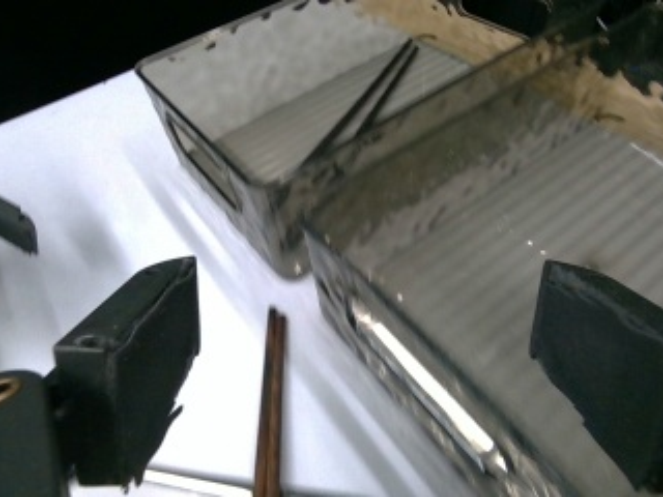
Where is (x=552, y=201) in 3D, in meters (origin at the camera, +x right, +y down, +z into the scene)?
(0.134, -0.028, 0.276)

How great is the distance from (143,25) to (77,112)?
174mm

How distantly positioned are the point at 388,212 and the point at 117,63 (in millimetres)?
435

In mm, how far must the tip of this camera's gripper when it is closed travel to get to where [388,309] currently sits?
47

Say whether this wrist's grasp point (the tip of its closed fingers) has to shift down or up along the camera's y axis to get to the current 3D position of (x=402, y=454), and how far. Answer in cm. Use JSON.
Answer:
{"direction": "down", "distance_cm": 8.2}

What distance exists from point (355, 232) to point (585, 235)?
0.447 ft

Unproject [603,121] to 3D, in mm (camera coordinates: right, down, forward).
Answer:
(190, -89, 317)

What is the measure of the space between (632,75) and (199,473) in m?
0.344

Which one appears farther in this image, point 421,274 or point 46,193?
point 46,193

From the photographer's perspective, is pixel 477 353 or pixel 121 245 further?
pixel 121 245

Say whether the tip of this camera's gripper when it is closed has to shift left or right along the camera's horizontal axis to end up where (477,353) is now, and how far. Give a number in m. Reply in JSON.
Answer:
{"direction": "right", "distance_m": 0.065}

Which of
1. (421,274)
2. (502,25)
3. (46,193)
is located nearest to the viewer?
(421,274)

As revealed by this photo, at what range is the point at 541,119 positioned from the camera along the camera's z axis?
27.2cm

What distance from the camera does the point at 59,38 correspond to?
1.557ft

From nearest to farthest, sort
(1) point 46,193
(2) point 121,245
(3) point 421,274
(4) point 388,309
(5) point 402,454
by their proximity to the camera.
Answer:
(4) point 388,309 < (5) point 402,454 < (3) point 421,274 < (2) point 121,245 < (1) point 46,193

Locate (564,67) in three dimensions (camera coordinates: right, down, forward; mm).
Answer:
(129, -100, 251)

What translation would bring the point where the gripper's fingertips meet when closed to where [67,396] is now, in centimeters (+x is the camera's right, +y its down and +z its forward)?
(-4.3, 1.4, -5.1)

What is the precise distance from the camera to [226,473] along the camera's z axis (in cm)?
19.7

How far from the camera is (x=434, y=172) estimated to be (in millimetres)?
235

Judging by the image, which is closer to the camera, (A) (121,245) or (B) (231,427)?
(B) (231,427)

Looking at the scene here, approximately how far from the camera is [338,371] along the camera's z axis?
0.221m

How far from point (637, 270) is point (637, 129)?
0.391 feet

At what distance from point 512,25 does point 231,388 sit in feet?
1.082

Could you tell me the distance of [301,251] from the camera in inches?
9.59

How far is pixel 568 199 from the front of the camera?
275 mm

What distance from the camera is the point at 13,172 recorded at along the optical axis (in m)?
0.347

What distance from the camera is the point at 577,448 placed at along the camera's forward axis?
7.50 inches
